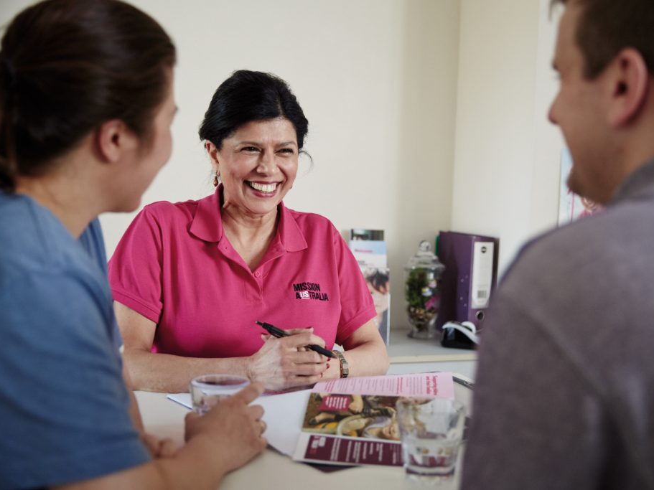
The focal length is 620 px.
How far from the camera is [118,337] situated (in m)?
1.04

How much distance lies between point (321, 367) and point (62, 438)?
0.82 m

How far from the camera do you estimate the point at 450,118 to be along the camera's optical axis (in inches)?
116

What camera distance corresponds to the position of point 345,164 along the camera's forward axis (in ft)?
9.21

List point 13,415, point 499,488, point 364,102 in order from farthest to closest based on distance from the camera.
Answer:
point 364,102 → point 13,415 → point 499,488

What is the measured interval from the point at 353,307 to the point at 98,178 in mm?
1077

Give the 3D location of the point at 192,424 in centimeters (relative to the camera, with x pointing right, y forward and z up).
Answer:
(-22, 103, -29)

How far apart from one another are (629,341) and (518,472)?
14 cm

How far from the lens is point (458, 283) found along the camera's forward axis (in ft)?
8.88

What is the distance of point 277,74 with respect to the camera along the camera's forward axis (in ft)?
8.72

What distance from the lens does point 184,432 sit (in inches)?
43.0

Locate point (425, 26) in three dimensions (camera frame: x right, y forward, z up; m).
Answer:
(0.45, 2.85, 1.01)

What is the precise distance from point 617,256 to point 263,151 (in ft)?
4.68

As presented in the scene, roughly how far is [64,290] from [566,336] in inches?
21.6

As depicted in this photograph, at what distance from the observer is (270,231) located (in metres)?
1.92

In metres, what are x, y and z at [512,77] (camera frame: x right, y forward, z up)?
(0.75, 2.52, 0.68)

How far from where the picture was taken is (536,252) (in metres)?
0.54

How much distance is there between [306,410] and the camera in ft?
3.84

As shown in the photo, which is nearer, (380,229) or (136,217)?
(136,217)

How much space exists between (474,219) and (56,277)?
2.28 metres

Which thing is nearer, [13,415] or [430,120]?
[13,415]

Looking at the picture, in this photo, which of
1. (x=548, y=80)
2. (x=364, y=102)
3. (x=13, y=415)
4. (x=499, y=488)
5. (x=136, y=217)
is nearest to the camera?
(x=499, y=488)
